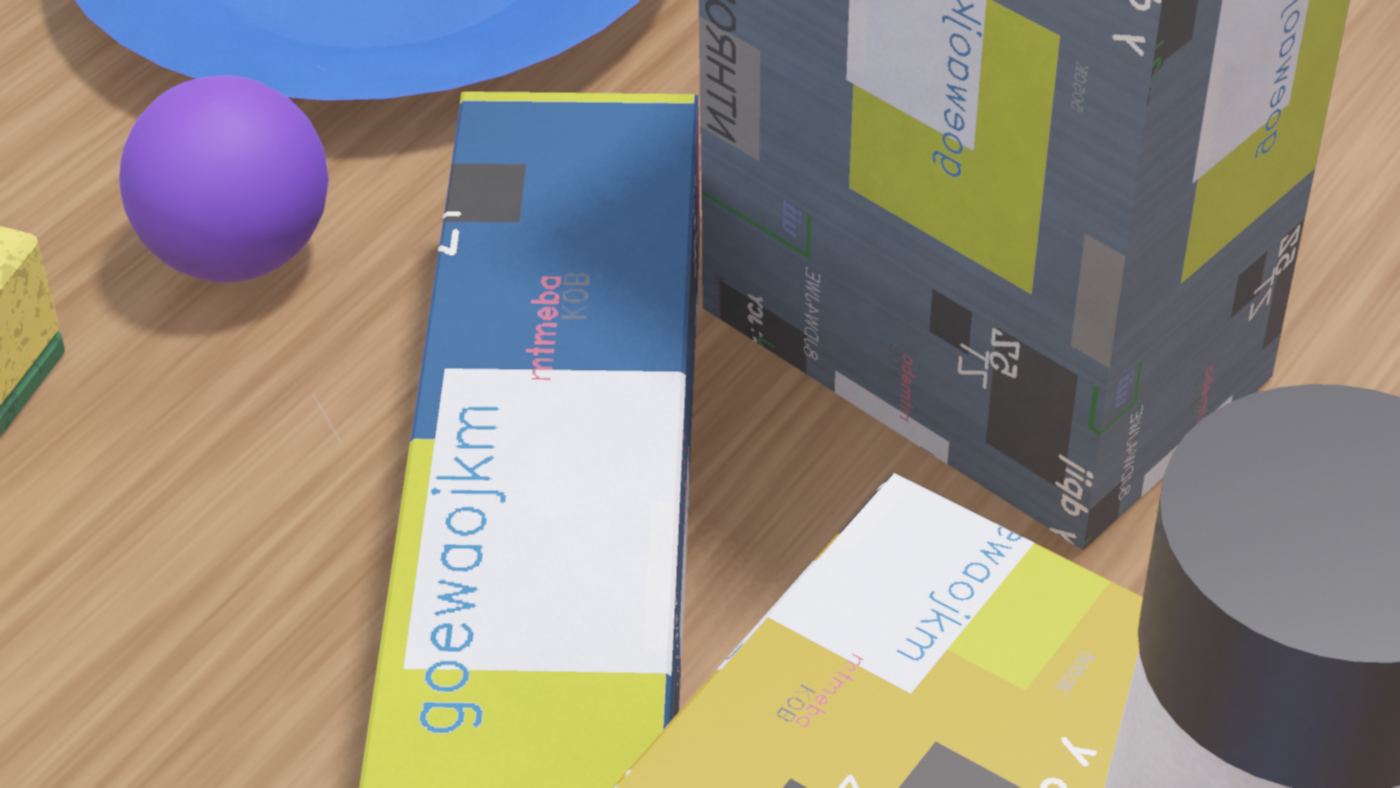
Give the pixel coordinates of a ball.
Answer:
[223,179]

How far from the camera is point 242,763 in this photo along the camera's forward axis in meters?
0.480

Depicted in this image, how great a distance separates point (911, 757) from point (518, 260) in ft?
0.553

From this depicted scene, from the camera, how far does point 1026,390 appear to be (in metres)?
0.498

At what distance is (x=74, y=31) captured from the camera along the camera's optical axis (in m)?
0.633

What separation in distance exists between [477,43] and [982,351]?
169mm

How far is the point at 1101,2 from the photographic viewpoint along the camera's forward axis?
0.427 metres

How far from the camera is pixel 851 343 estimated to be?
20.86 inches

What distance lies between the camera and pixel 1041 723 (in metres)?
0.386

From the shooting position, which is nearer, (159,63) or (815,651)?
(815,651)

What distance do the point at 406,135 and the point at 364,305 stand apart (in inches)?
2.24

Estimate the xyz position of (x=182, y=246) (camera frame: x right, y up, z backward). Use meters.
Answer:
(-0.108, 0.031, -0.546)

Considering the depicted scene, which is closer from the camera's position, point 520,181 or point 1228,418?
point 1228,418

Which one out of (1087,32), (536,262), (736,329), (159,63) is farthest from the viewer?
(159,63)

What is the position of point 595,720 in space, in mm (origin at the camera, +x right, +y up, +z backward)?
(-17, -54, -436)

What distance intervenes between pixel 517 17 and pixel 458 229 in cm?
11.4

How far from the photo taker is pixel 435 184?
1.943 ft

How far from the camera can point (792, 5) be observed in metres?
0.484
